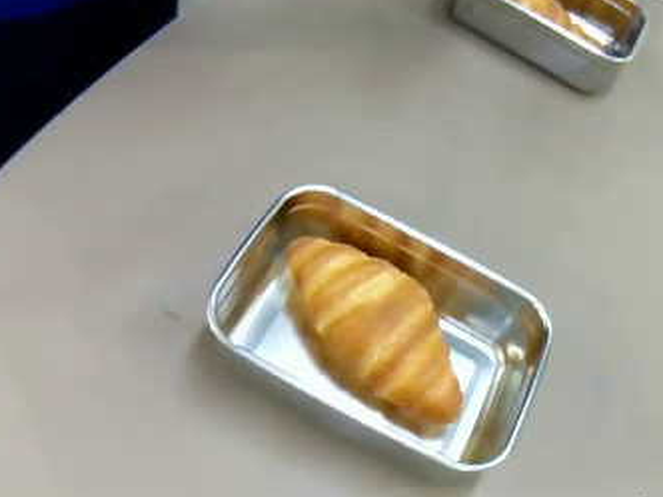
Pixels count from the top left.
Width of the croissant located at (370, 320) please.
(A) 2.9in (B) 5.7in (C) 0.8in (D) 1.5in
A
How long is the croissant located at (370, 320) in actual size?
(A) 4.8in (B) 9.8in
A
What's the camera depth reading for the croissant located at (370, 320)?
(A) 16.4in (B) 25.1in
A
